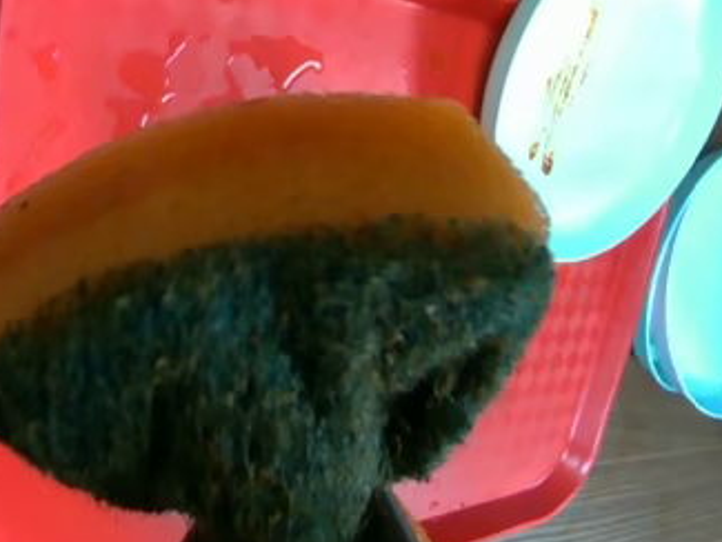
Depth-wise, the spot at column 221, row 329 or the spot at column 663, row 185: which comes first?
spot at column 221, row 329
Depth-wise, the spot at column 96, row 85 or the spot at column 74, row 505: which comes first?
spot at column 96, row 85
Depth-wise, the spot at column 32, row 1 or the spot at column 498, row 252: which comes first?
spot at column 498, row 252
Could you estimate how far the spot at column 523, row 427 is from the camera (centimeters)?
45.7
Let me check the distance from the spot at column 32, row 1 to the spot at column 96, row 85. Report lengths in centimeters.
3.3
